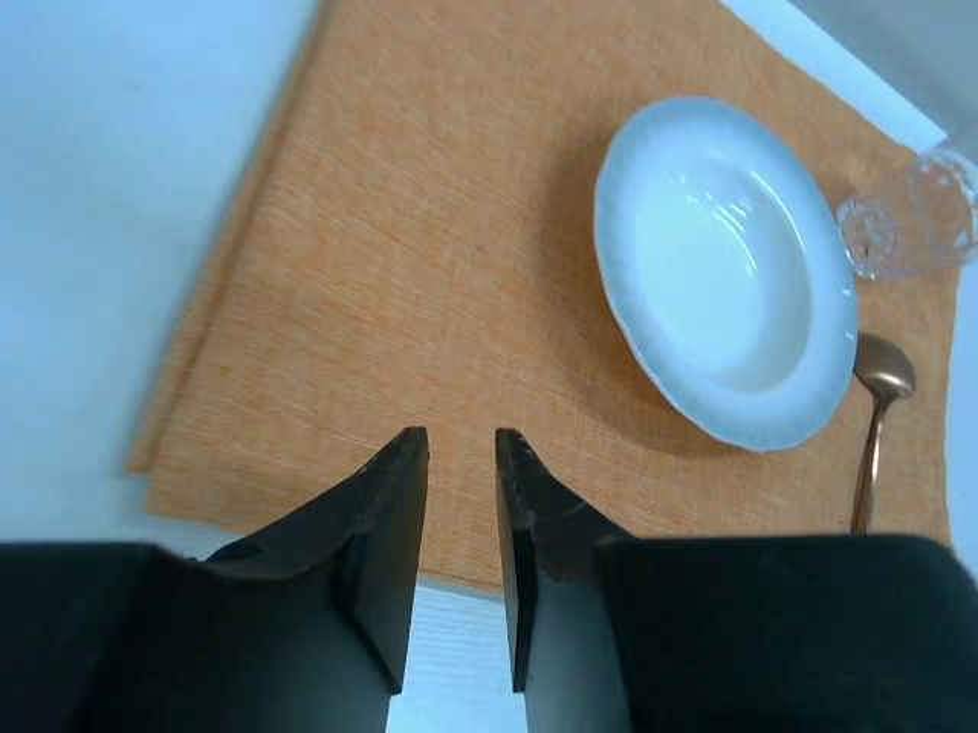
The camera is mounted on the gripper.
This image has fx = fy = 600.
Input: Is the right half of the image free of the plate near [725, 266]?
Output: no
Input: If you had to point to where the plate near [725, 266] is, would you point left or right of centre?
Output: right
